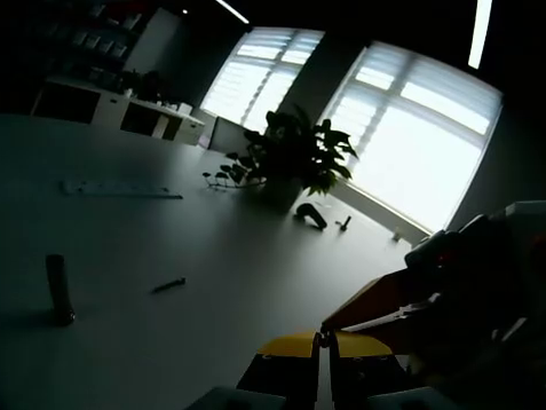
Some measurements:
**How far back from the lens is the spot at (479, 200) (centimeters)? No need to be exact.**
168 cm

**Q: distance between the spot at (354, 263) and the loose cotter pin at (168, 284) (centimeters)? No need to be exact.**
53 cm

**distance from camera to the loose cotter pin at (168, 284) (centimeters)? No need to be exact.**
28 cm

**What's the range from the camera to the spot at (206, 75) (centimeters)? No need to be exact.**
404 cm

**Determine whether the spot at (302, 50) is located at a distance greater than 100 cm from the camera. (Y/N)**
Y

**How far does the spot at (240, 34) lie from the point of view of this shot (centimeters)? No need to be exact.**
372 cm

